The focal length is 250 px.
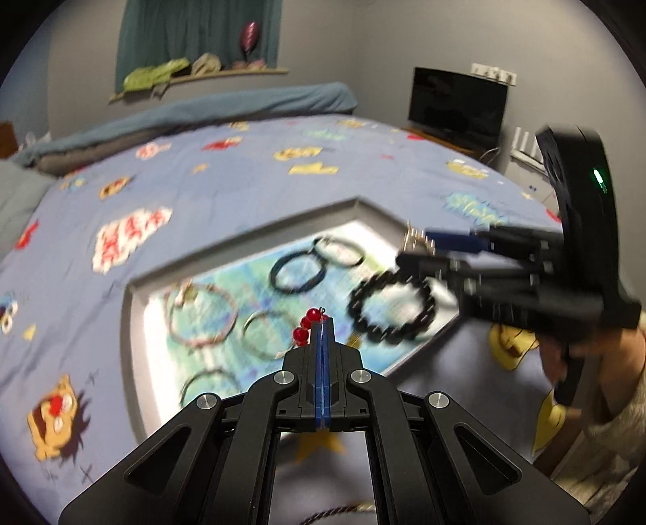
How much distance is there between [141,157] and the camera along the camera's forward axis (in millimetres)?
594

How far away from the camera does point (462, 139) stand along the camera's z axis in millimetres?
1227

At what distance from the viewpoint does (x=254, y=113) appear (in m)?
0.95

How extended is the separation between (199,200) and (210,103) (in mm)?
845

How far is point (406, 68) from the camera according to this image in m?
1.44

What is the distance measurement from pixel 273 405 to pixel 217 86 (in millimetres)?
2356

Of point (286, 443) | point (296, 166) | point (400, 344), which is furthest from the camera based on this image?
point (296, 166)

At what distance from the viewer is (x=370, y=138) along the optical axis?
731mm

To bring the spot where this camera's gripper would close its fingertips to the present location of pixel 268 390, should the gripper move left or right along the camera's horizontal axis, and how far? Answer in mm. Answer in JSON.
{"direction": "left", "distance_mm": 17}

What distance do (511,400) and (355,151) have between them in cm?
61.9

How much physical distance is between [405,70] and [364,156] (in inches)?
66.49

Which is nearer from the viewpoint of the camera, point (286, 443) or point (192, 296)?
point (286, 443)

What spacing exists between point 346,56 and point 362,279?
2745mm

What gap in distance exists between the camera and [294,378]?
0.257 feet

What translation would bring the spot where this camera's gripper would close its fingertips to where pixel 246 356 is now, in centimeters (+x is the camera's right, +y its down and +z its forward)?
(-6.1, 3.6, 5.2)

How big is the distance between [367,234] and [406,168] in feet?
1.07

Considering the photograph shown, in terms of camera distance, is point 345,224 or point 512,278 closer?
point 512,278

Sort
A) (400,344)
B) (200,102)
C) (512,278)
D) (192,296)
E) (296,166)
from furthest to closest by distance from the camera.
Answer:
1. (200,102)
2. (296,166)
3. (192,296)
4. (400,344)
5. (512,278)

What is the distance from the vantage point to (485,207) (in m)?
0.41

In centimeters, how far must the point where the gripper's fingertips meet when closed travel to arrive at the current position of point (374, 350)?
7.8

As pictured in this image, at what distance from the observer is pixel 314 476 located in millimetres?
122

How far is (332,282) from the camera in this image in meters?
0.24

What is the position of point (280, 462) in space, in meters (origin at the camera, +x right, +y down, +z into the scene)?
(-0.028, 0.129, 0.125)

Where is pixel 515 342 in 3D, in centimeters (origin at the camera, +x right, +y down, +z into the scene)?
(21.2, 8.3, 20.4)

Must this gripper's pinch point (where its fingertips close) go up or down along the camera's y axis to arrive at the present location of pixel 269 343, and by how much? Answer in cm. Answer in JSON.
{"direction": "down", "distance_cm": 2.7}

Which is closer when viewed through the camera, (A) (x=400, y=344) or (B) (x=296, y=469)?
(B) (x=296, y=469)

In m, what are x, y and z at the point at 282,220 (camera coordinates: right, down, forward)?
(-0.045, -0.051, 0.268)
